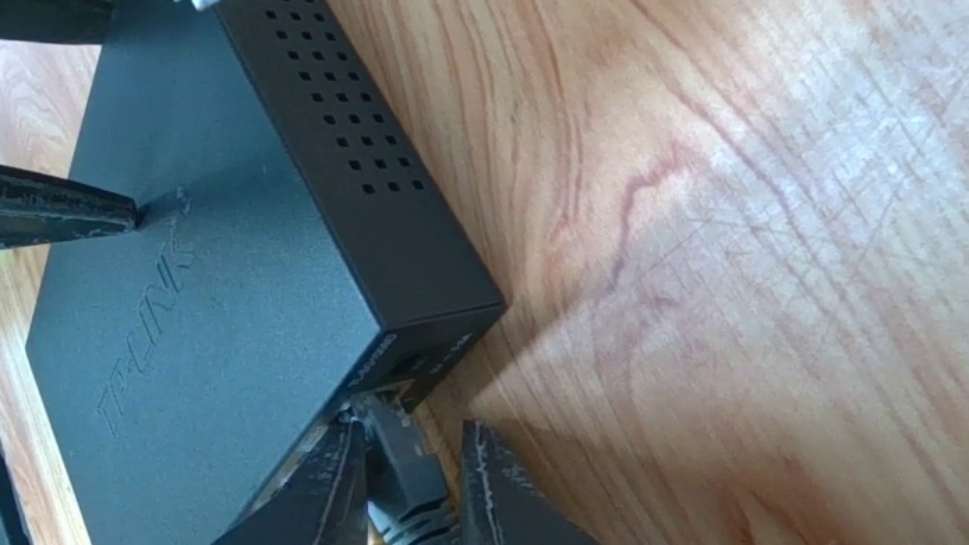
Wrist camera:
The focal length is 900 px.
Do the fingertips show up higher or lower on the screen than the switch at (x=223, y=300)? lower
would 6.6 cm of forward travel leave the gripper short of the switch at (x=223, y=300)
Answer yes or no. no
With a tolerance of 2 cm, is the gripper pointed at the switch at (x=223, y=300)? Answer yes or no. no
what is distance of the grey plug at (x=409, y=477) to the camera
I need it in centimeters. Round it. 15 cm
